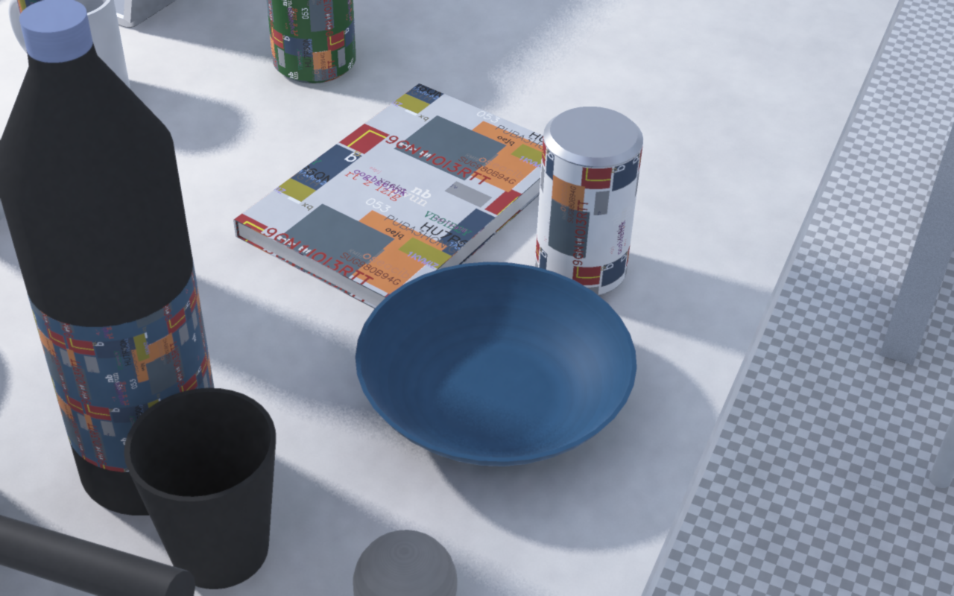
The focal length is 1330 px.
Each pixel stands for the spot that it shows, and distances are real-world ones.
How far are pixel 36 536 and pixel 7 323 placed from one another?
0.327 m

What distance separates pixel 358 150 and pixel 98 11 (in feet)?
0.752

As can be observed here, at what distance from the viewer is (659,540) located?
0.780 metres

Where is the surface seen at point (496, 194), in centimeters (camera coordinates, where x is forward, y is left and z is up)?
(99.1, -1.4, 7.7)

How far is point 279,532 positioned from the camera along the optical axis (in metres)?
0.779

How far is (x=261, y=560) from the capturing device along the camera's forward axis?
75.7 cm

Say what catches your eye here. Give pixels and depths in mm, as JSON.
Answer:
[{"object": "book", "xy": [399, 196], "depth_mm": 987}, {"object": "cup", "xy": [203, 463], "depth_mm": 761}]

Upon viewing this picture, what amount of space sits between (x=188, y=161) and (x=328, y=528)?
383mm

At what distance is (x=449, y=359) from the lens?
2.888ft

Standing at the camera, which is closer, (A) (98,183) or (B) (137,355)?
(A) (98,183)

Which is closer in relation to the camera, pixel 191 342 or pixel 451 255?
pixel 191 342

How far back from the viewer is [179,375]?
729mm

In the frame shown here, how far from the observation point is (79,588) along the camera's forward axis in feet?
1.970

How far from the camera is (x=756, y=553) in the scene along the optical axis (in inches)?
64.64

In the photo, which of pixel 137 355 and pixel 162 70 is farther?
pixel 162 70

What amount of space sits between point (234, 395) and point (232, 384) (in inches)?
5.38

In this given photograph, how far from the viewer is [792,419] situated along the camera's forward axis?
1807 mm

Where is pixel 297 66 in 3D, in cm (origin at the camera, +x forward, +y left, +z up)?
(111.0, 15.0, 19.4)
